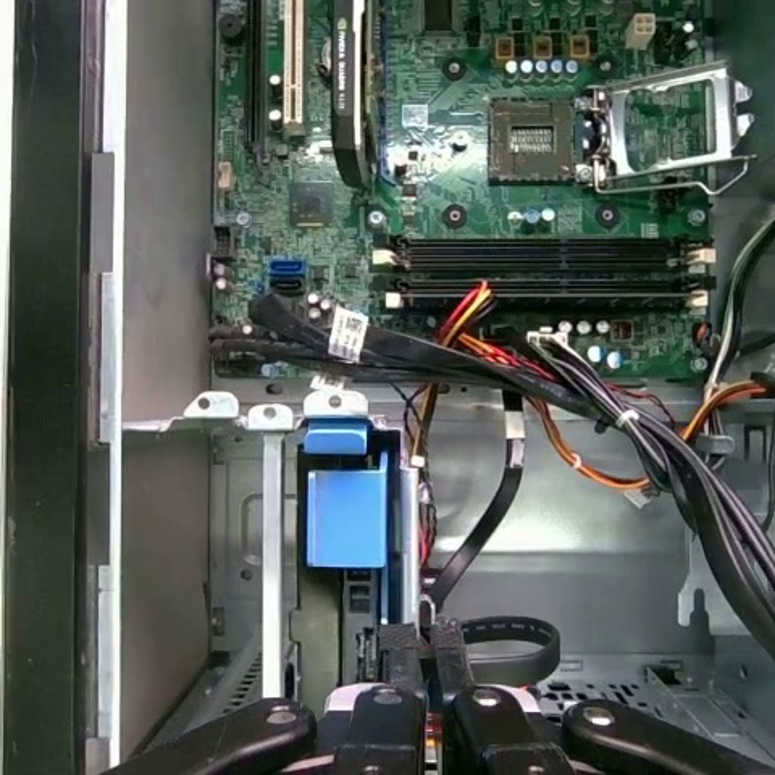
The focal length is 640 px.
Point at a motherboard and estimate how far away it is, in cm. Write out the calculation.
Position in the image: (406, 144)
Opposite edges: (213, 189), (696, 189)
Span in the image = 696 - 213 = 483 px
Physical span ≈ 23.5 cm
Distance = focal length * physical span / span in the image = 640 * 23.5 / 483 = 31.1 cm
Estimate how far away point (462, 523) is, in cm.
32.9
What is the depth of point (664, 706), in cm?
28.6
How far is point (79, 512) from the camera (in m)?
0.161
